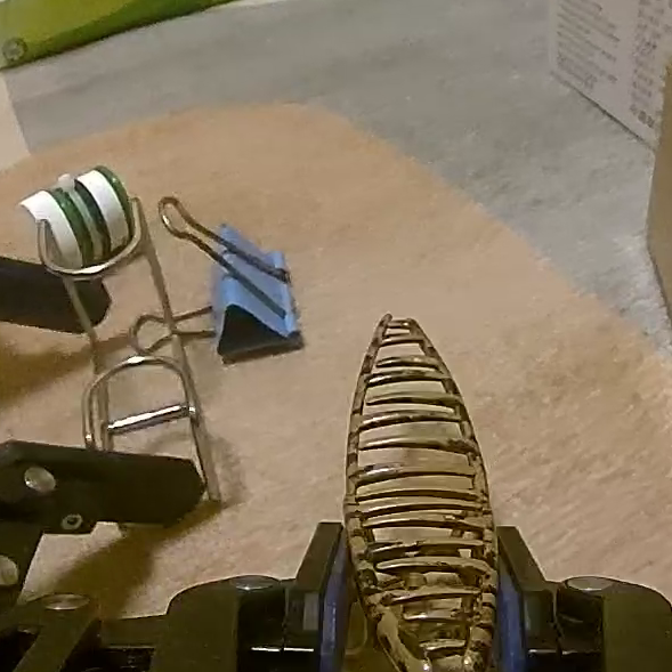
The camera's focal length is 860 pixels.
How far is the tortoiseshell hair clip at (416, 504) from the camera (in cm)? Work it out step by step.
True span ≈ 2.2 cm
Opposite edges: (344, 517), (490, 491)
Span in pixels = √((490 − 344)² + (517 − 491)²) = 148 px
Distance from the camera = focal length × true span ÷ span in pixels = 860 × 2.2 ÷ 148 = 12.8 cm
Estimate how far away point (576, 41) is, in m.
0.347
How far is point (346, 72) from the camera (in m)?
0.382
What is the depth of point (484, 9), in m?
0.435
